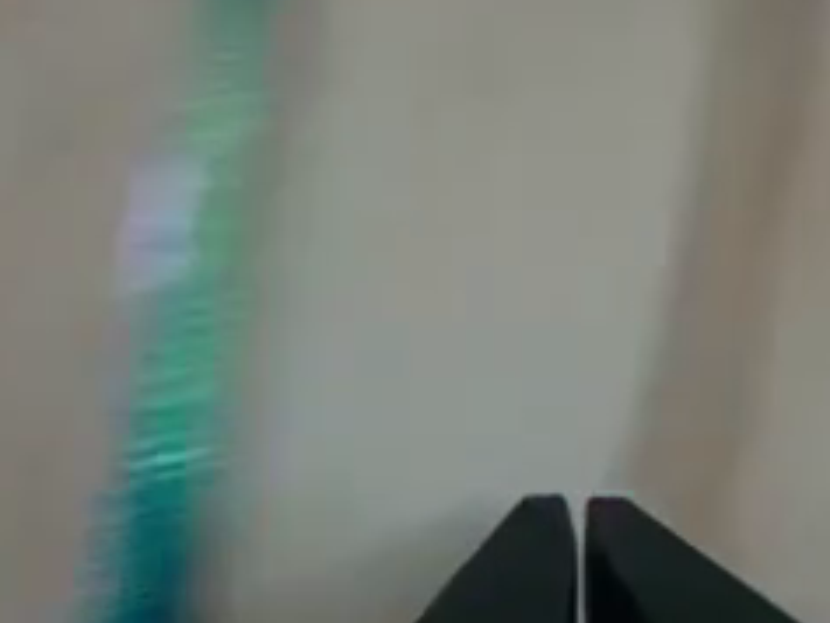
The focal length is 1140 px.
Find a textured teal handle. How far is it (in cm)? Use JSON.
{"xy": [190, 190], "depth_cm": 11.3}
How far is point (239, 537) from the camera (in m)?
0.107
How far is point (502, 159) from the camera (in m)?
0.123
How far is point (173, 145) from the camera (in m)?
0.113
